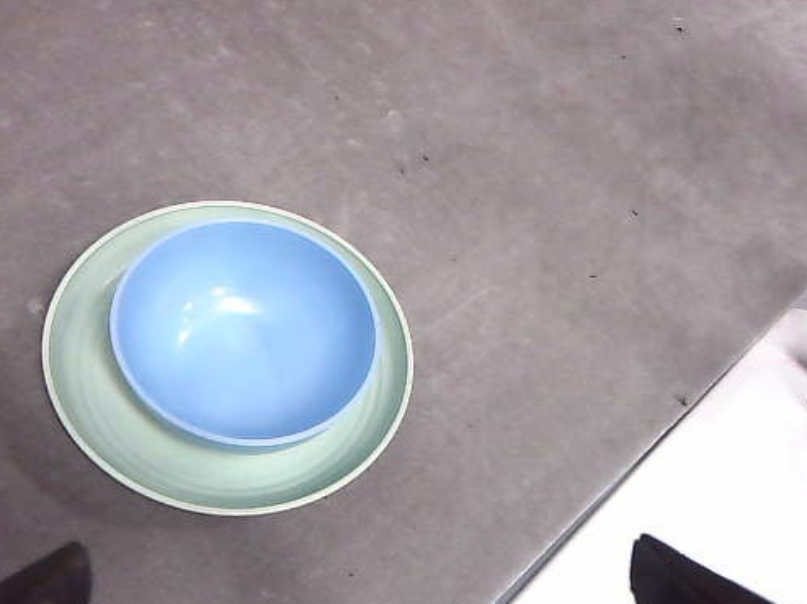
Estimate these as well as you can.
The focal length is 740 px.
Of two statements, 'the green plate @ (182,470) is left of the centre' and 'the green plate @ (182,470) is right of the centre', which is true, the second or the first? the first
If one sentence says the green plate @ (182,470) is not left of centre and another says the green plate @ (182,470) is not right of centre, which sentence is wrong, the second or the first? the first
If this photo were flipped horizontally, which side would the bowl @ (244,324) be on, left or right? right
